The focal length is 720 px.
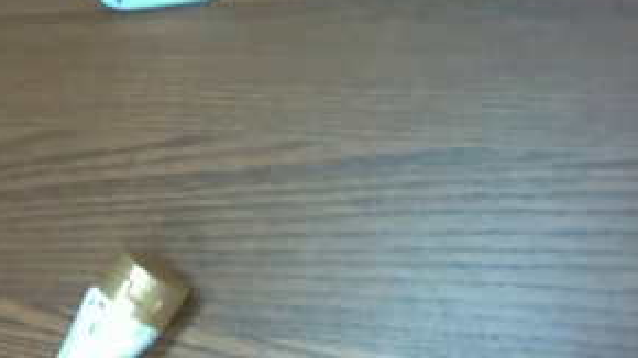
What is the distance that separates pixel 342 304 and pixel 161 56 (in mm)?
206

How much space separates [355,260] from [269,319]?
0.195ft

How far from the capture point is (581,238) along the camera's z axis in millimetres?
398

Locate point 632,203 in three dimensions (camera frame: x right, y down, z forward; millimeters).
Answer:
(158, 13, 399)

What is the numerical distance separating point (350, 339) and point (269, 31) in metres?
0.20

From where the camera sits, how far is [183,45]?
0.47 m

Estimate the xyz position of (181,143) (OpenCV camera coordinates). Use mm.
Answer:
(-89, -23, 454)

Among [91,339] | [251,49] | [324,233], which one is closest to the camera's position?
[91,339]

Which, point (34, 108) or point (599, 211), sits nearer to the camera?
point (599, 211)

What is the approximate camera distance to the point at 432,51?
0.44m

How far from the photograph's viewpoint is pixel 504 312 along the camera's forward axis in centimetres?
39.2

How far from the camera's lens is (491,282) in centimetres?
39.8

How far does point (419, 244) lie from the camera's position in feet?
1.34

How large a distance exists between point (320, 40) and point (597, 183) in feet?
0.58

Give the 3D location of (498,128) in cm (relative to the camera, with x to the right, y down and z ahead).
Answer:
(9.8, -2.8, 42.3)

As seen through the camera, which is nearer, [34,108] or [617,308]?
[617,308]

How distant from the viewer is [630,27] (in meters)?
0.43

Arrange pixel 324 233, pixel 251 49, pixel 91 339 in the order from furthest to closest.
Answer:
pixel 251 49, pixel 324 233, pixel 91 339

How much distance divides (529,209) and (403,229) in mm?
66

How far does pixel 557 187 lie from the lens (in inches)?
16.06

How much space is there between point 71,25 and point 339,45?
0.646ft

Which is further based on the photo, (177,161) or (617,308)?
(177,161)

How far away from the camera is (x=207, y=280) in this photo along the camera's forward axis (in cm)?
42.3
